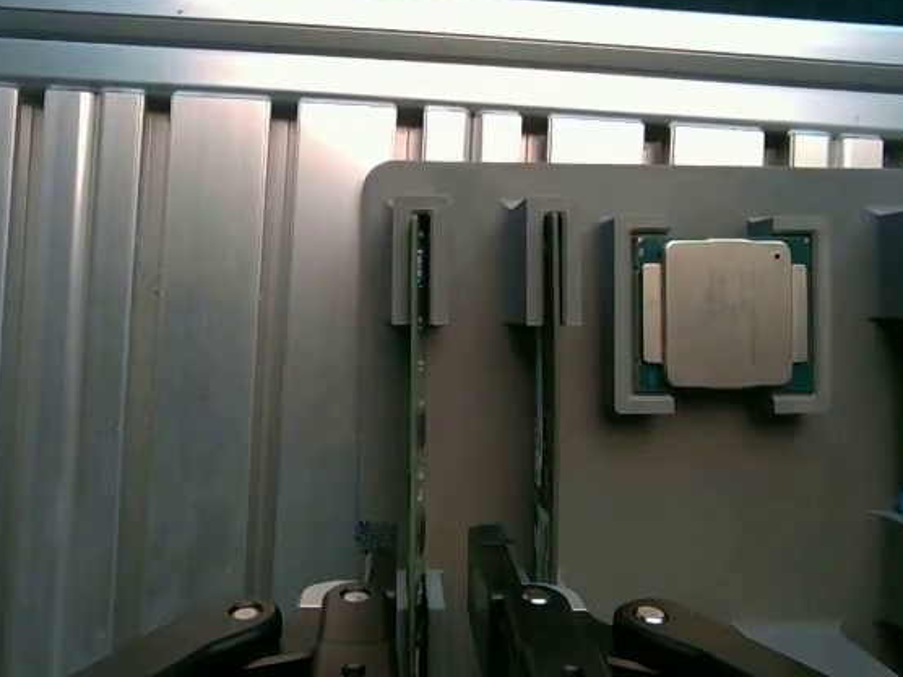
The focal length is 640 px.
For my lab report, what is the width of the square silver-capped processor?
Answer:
38 millimetres
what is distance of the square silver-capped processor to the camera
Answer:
182 millimetres
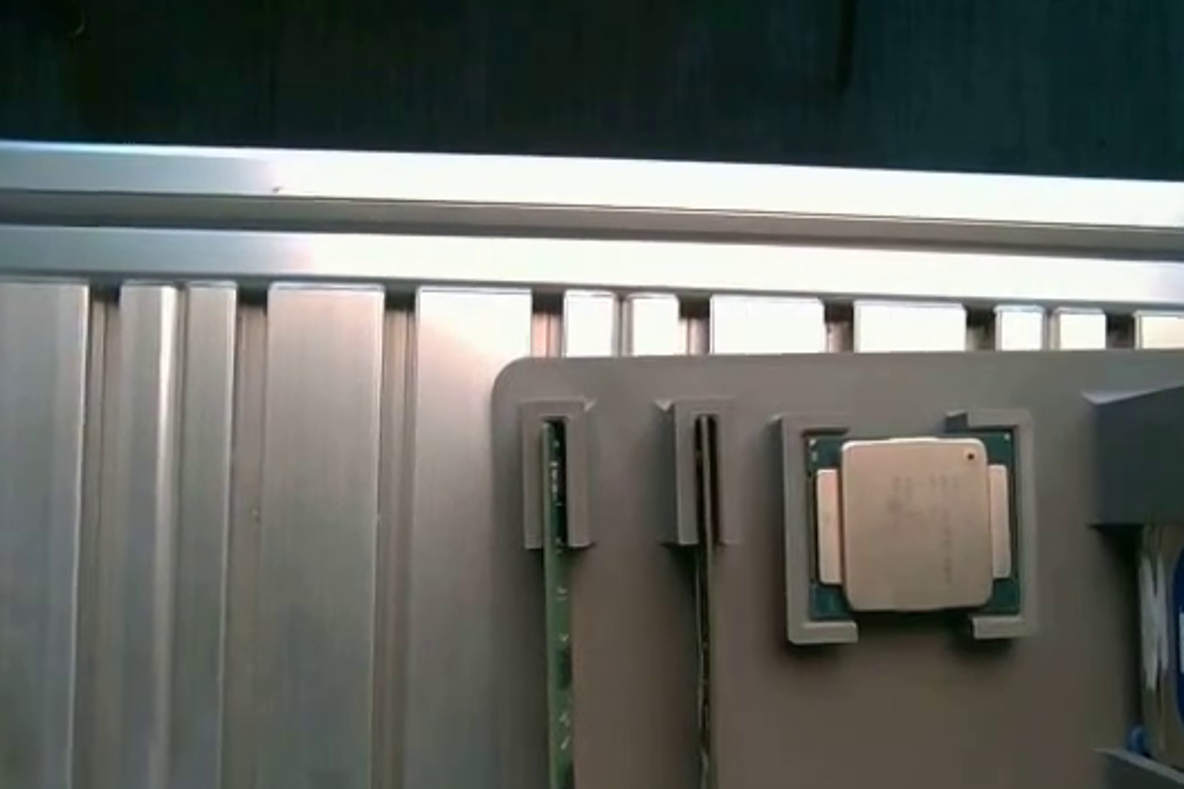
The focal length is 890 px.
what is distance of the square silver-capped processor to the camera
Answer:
220 millimetres
